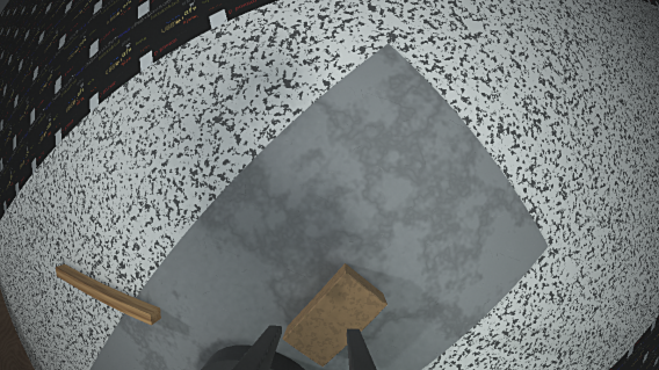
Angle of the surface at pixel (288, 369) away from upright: 1 deg
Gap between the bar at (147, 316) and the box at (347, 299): 123 millimeters
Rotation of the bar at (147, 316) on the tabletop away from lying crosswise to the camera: 9 deg
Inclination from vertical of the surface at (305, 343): 90 deg
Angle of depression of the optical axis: 87 deg
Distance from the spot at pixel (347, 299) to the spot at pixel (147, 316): 177 millimeters
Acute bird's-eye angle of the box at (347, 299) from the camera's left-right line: 50 deg
